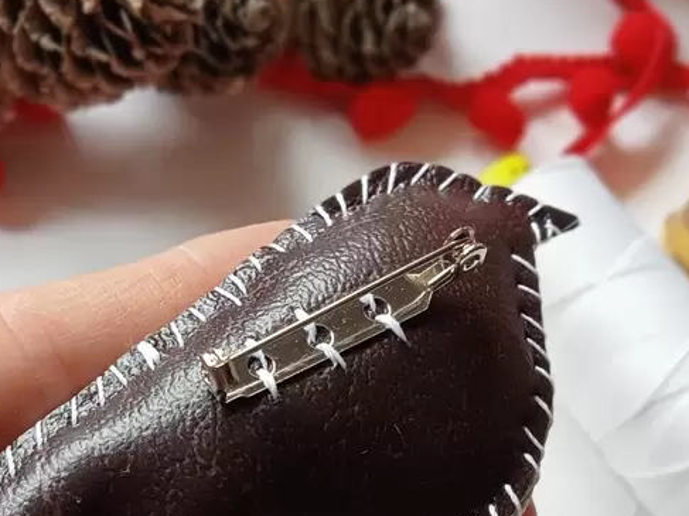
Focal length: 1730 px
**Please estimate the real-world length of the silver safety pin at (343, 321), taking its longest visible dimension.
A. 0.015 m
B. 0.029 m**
B

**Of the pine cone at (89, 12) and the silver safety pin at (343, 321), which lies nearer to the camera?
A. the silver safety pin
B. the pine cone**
A

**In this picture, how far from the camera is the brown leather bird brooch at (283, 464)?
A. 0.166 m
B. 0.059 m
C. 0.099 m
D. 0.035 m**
A

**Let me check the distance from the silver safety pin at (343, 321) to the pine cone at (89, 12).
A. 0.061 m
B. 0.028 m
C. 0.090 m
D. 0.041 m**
A

